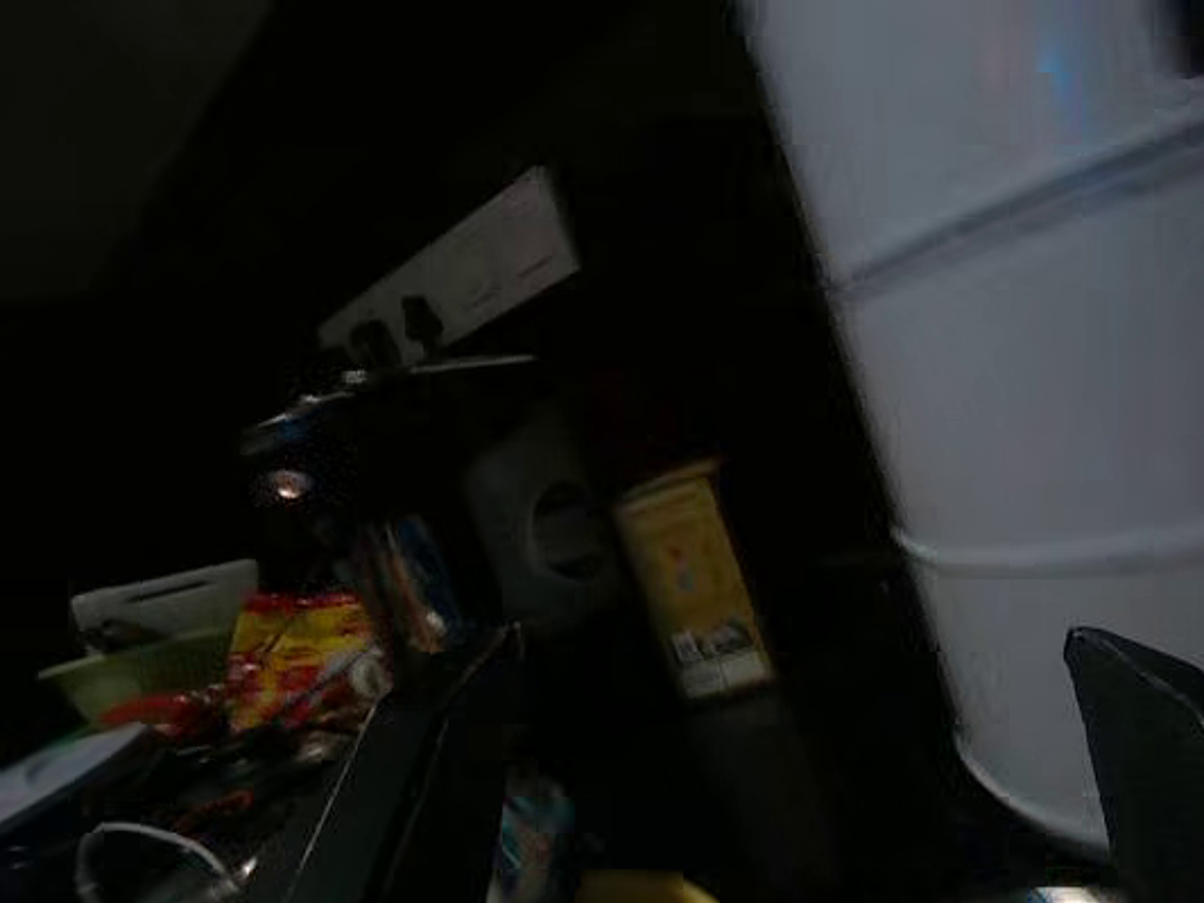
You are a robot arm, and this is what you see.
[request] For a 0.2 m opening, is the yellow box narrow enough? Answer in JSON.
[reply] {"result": true}
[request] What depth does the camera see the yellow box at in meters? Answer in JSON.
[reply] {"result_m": 0.604}
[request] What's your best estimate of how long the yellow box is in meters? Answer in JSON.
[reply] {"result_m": 0.150}
